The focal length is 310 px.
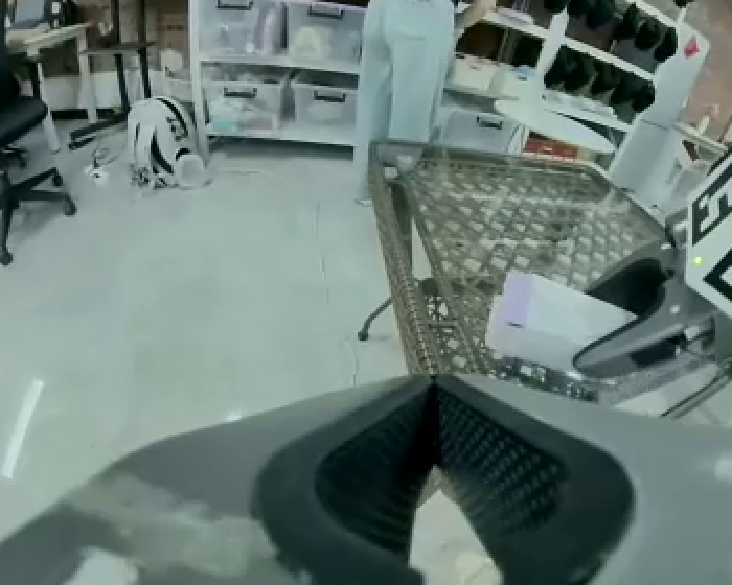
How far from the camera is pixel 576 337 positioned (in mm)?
217

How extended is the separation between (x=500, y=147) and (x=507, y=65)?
1.705ft

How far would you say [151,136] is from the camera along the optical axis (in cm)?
125.3

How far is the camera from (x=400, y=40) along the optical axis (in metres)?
0.841

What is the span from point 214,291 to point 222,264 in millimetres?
135

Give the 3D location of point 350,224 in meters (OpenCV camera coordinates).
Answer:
(-0.077, -0.311, 1.444)

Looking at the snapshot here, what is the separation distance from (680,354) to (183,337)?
1155 mm

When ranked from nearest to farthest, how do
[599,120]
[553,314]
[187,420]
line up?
[553,314] < [187,420] < [599,120]

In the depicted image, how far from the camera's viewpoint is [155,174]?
138.8 centimetres

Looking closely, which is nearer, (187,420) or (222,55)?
(187,420)

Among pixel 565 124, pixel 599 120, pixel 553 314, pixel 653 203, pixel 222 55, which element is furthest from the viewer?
pixel 653 203

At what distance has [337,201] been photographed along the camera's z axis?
5.104 feet

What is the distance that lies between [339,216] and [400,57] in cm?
77.9

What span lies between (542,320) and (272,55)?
1.704 meters

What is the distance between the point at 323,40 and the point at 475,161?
1.236 meters

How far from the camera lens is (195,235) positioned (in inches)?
50.55

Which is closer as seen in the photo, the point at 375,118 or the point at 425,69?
the point at 425,69

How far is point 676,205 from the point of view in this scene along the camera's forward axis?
1880mm

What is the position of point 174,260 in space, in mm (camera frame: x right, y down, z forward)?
(-754, -99, 1181)

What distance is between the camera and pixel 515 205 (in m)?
0.511

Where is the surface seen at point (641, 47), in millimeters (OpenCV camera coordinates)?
(1700, -1478, 1097)

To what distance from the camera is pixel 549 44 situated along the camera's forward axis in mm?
1192

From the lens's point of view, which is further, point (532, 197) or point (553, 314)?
point (532, 197)
